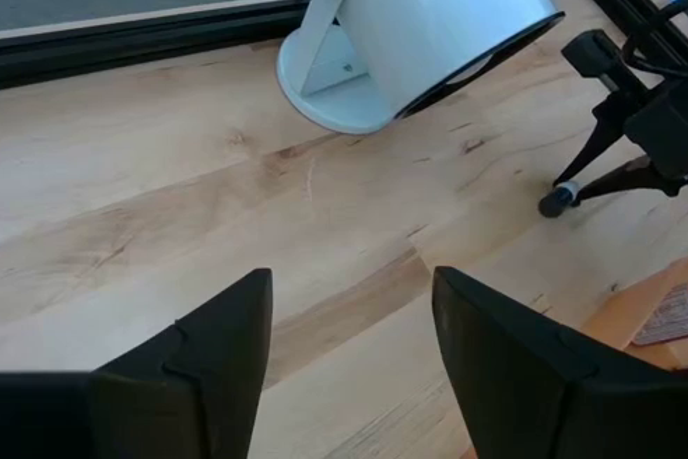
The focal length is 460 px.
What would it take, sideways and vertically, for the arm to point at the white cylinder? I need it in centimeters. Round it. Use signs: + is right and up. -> [5, 7]
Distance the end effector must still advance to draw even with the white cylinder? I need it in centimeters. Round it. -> 15
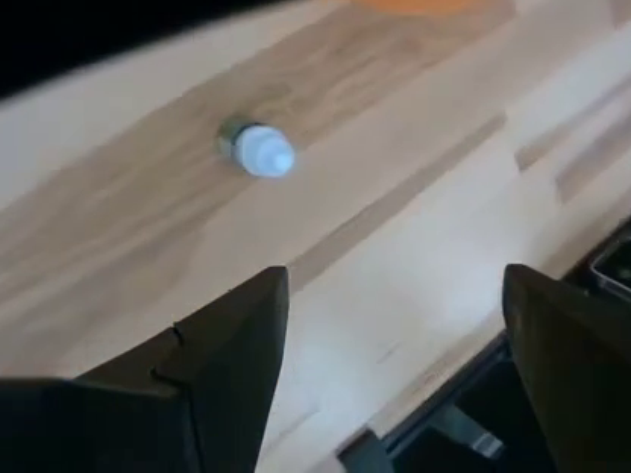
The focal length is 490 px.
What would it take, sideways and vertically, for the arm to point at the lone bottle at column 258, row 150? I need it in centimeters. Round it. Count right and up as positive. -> [-4, 1]
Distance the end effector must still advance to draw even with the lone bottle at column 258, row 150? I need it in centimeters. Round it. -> 7
